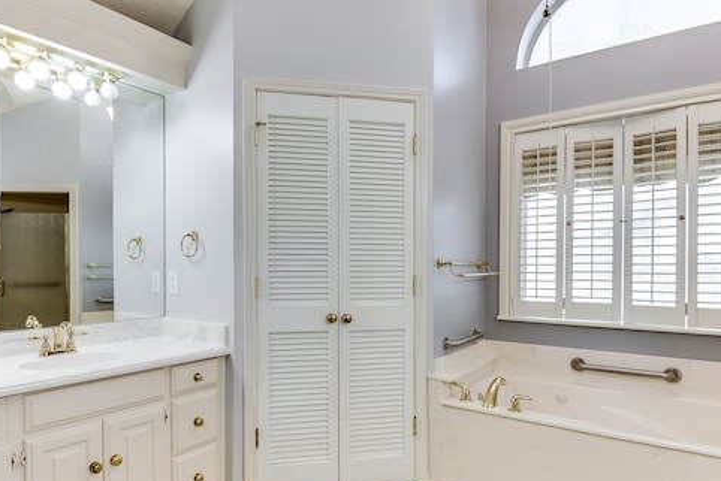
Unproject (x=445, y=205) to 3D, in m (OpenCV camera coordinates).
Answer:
(0.50, -0.20, 2.65)

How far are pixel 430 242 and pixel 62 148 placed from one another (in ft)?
6.56

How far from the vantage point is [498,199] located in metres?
3.16

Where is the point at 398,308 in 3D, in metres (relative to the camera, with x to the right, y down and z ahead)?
(0.20, 0.37, 2.38)

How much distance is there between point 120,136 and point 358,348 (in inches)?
71.0

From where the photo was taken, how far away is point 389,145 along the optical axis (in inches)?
95.3

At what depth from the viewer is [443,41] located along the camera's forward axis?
2664mm

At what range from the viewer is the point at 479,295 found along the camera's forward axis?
3.09m

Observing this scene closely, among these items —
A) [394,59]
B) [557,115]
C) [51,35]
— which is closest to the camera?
[51,35]

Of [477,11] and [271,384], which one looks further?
[477,11]

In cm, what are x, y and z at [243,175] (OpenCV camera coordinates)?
(-59, -32, 222)

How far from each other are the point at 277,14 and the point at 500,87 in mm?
1661

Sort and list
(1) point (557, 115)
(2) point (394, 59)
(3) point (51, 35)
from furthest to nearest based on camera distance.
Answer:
(1) point (557, 115) > (2) point (394, 59) > (3) point (51, 35)

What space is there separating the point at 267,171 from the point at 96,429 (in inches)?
53.6

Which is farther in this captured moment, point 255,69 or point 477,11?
point 477,11

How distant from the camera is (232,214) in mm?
2212

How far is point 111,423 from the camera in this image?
5.67 feet

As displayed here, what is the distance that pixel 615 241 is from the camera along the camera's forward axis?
109 inches

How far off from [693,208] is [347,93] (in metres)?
2.03

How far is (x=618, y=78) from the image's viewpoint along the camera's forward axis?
9.28 ft

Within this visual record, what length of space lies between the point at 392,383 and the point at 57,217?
195 centimetres

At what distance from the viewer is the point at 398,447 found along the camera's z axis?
2.34m
